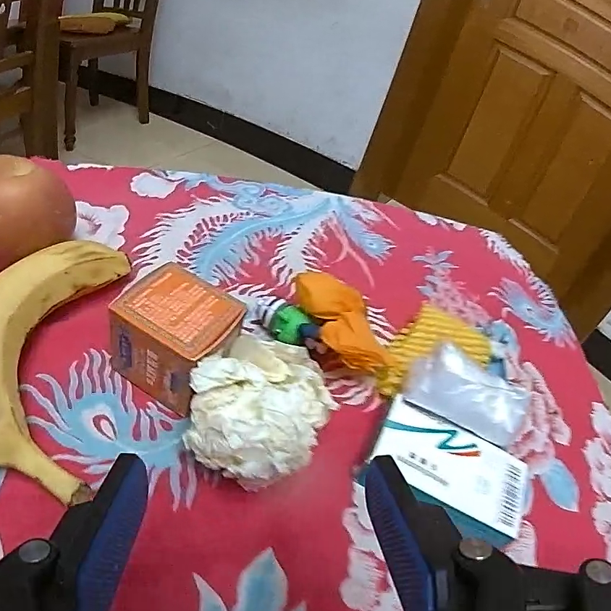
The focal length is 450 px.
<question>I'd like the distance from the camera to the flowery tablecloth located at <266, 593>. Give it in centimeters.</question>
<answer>16.3 cm</answer>
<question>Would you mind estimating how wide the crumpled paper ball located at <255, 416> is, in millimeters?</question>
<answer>55 mm</answer>
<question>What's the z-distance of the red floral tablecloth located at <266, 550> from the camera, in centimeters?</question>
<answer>17.6 cm</answer>
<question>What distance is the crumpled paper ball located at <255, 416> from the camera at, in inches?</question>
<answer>6.5 in</answer>
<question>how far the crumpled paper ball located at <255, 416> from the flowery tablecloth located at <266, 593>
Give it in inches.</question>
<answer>2.9 in</answer>
